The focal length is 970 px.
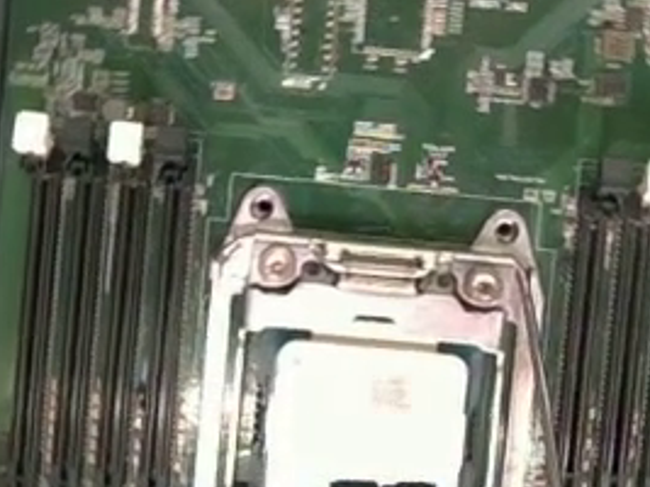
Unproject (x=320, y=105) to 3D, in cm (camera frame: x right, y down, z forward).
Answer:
(-0.1, -3.2, 22.0)

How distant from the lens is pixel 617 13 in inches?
8.52

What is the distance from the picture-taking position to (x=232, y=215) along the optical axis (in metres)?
0.222

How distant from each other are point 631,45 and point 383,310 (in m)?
0.082

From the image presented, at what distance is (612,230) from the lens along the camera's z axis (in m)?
0.218

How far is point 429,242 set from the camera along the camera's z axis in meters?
0.222

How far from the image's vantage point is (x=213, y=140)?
22.1 centimetres

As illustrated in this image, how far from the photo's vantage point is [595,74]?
0.218 meters

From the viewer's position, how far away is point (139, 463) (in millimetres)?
227

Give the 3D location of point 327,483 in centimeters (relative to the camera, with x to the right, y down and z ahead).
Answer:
(0.1, 5.3, 22.0)

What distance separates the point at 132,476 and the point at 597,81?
14.0 cm

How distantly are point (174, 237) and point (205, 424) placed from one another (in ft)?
0.143

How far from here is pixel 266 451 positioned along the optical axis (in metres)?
0.222

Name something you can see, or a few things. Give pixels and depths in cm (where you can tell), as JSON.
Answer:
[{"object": "dark metal cpu cover", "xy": [371, 276], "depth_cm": 21.8}, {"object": "thin wire lever", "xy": [548, 434]}, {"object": "green motherboard", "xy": [383, 20], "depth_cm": 21.7}]

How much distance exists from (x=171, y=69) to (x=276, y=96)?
0.081ft
